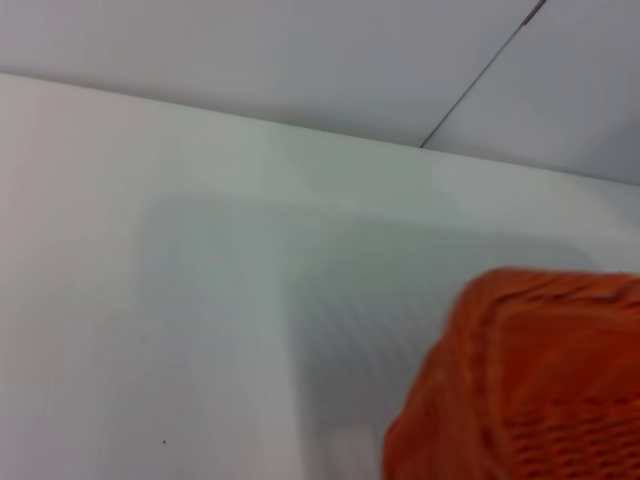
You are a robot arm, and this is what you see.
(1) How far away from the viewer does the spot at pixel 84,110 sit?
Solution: 316 millimetres.
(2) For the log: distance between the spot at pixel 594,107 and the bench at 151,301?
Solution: 332 millimetres.
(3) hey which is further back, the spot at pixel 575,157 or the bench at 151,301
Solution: The spot at pixel 575,157.
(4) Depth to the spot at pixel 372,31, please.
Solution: 344 millimetres.
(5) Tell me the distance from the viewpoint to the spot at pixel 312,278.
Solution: 320 millimetres.
